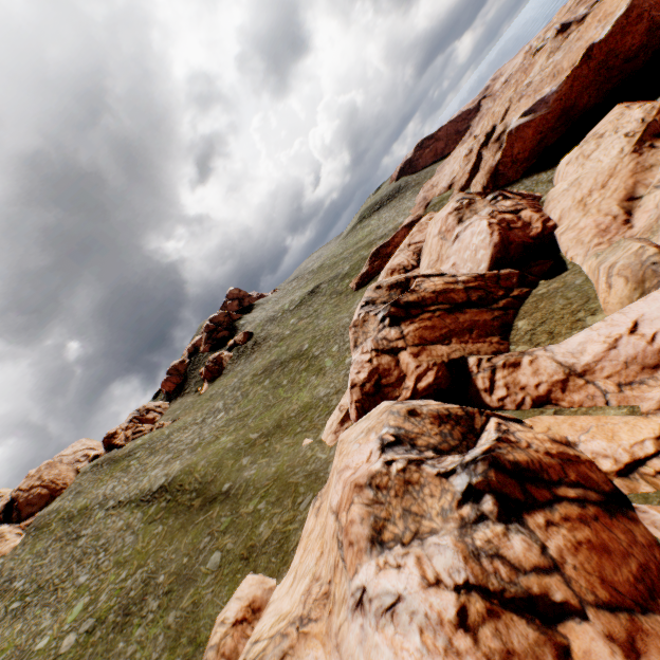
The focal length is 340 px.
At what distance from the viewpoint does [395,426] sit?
49.7 feet

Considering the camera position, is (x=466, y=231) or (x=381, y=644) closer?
(x=381, y=644)

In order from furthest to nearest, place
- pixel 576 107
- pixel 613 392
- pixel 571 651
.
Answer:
pixel 576 107 > pixel 613 392 > pixel 571 651

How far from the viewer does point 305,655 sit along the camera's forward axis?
1272 cm

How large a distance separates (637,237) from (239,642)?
32239mm

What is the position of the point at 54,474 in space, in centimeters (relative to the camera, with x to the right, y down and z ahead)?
(-4244, 2223, 5205)

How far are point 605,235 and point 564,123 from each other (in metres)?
29.2

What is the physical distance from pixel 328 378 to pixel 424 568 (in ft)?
85.3

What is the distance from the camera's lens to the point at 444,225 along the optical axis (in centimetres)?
3566

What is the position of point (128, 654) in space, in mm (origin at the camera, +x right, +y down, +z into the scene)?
(-12913, 20771, 21623)

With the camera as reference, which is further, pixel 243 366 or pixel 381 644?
pixel 243 366

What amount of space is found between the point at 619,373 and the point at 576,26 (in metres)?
66.4

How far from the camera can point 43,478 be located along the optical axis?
168ft

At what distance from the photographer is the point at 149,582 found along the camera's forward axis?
84.6 ft

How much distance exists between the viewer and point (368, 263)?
177 feet

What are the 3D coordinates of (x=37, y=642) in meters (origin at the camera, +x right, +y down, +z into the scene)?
(-22.86, 24.43, 26.38)

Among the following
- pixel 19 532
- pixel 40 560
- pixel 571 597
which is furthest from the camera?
pixel 19 532

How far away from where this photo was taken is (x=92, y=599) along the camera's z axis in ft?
90.6

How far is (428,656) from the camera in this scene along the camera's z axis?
7.81 meters

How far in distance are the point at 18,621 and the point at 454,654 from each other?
41.7 metres

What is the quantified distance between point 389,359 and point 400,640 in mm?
16601

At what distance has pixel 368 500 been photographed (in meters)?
12.7

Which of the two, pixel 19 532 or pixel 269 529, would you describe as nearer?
pixel 269 529
